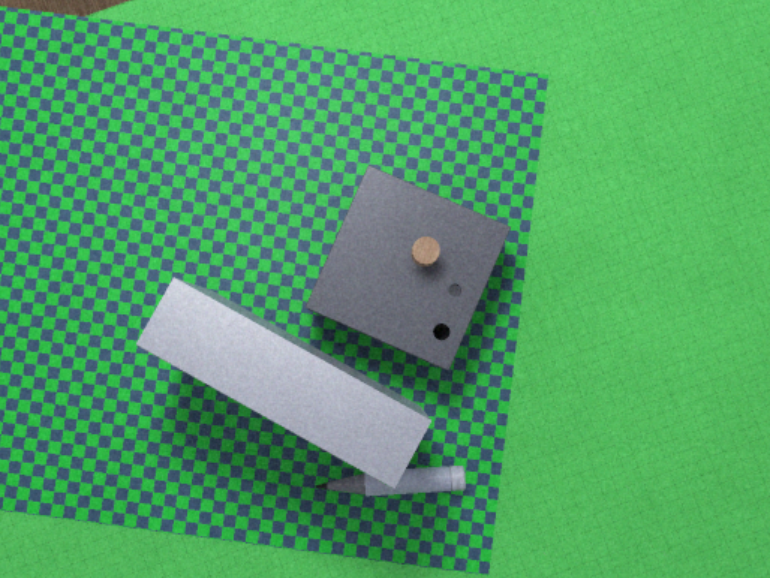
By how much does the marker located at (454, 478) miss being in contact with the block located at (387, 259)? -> 6.8 cm
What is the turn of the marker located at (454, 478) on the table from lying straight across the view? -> 4°
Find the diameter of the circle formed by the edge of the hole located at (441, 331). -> 1.1 cm
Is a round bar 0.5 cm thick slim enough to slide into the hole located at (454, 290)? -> yes
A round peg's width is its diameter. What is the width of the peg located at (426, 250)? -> 1.7 cm
